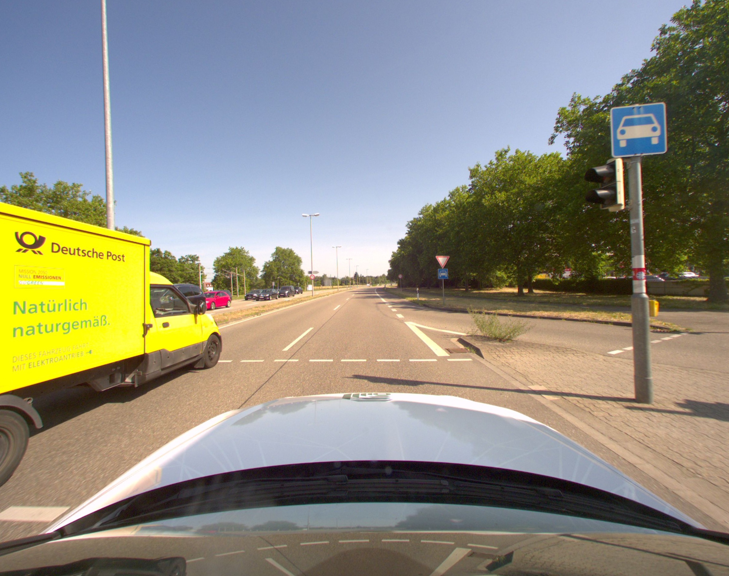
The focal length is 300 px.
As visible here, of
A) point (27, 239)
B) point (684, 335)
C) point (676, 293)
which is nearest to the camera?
point (27, 239)

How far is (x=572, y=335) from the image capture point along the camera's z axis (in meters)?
8.09

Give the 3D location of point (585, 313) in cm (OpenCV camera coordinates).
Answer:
(893, 100, 1208)

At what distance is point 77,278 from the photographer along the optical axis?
9.60ft

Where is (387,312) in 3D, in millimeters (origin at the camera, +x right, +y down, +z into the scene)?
(1242, 1280, 16009)

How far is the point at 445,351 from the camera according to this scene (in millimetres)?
6662

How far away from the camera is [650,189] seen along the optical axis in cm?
1497

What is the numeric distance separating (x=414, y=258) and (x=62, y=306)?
55.7m

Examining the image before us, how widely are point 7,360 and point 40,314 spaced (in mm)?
422

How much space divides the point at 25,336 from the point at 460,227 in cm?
3236

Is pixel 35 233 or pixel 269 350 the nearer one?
pixel 35 233

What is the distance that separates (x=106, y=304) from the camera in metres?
3.23

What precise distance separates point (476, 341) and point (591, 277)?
1430 inches

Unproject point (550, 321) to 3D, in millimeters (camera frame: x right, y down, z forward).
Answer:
(6750, 1181, 10817)

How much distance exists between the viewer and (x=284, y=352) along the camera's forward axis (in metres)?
6.82

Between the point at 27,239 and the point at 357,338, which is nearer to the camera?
the point at 27,239

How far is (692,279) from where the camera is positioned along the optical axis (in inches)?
931

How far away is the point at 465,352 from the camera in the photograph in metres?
6.42

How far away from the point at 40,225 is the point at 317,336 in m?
6.74

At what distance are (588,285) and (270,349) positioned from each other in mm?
40299

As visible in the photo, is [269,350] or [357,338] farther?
[357,338]

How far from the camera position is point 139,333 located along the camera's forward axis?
3840 millimetres

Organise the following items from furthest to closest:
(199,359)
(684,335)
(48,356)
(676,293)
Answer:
(676,293) → (684,335) → (199,359) → (48,356)
